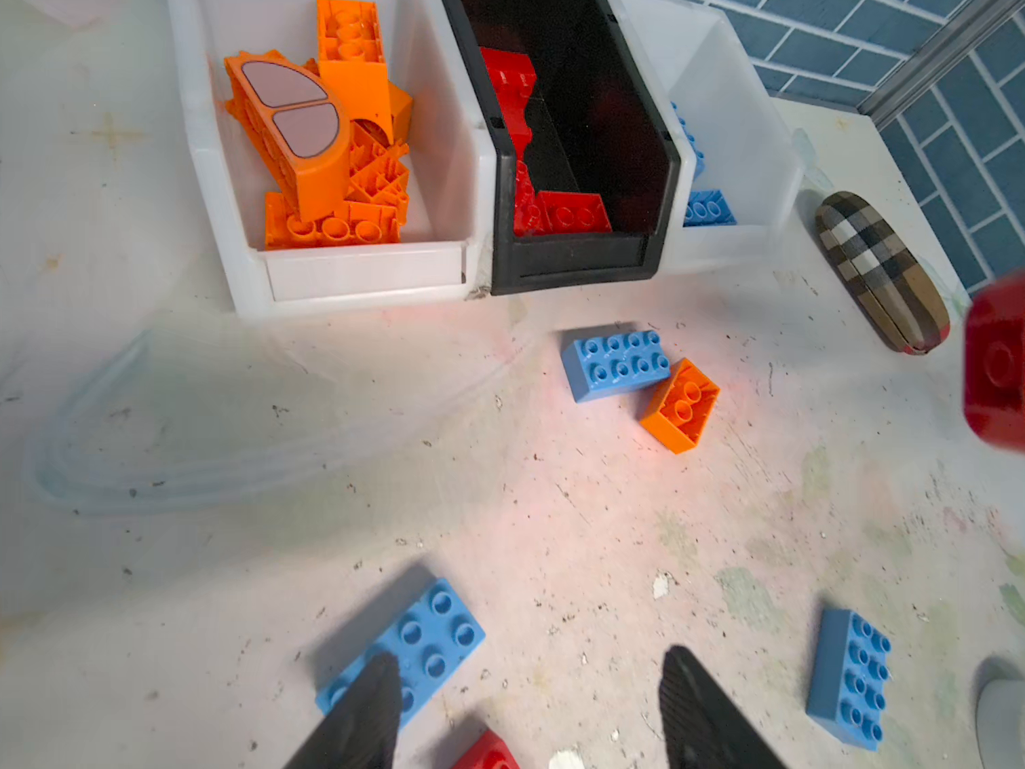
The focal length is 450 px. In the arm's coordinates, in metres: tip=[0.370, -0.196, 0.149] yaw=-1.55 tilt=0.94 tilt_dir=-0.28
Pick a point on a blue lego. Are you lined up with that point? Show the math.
Blue lego: pixel (433, 636)
Spot straight below the gripper: (425, 632)
Gap right in the image ≈ 0.004 m
Gap up in the image ≈ -0.002 m
Image right, in the arm's axes = (cos(yaw), sin(yaw)) = (cos(-1.55), sin(-1.55)) = (0.021, -1.000)
Image up, in the arm's axes = (-sin(yaw), cos(yaw)) = (1.000, 0.021)
Move = gap right * image right + gap up * image up = 0.004 * (0.021, -1.000) + (-0.002) * (1.000, 0.021) = (-0.002, -0.004) m
Goal = tip + move = (0.370, -0.196) + (-0.002, -0.004) = (0.368, -0.200) m
Distance to move = sqrt((-0.002)^2 + (-0.004)^2) = 0.004 m
Lined up (within 0.02 m)? 0.004 < 0.02, so yes
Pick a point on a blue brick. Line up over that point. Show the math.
Blue brick: pixel (610, 365)
Spot straight below the gripper: (425, 632)
Gap right in the image ≈ 0.098 m
Gap up in the image ≈ 0.135 m
Image right, in the arm's axes = (cos(yaw), sin(yaw)) = (cos(-1.55), sin(-1.55)) = (0.021, -1.000)
Image up, in the arm's axes = (-sin(yaw), cos(yaw)) = (1.000, 0.021)
Move = gap right * image right + gap up * image up = 0.098 * (0.021, -1.000) + 0.135 * (1.000, 0.021) = (0.137, -0.095) m
Goal = tip + move = (0.370, -0.196) + (0.137, -0.095) = (0.507, -0.291) m
Distance to move = sqrt(0.137^2 + (-0.095)^2) = 0.167 m
Lined up before the move (within 0.02 m)? 0.167 >= 0.02, so no
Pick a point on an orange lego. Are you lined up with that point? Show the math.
Orange lego: pixel (678, 413)
Spot straight below the gripper: (425, 632)
Gap right in the image ≈ 0.149 m
Gap up in the image ≈ 0.115 m
Image right, in the arm's axes = (cos(yaw), sin(yaw)) = (cos(-1.55), sin(-1.55)) = (0.021, -1.000)
Image up, in the arm's axes = (-sin(yaw), cos(yaw)) = (1.000, 0.021)
Move = gap right * image right + gap up * image up = 0.149 * (0.021, -1.000) + 0.115 * (1.000, 0.021) = (0.118, -0.147) m
Goal = tip + move = (0.370, -0.196) + (0.118, -0.147) = (0.488, -0.343) m
Distance to move = sqrt(0.118^2 + (-0.147)^2) = 0.189 m
Lined up (within 0.02 m)? 0.189 >= 0.02, so no
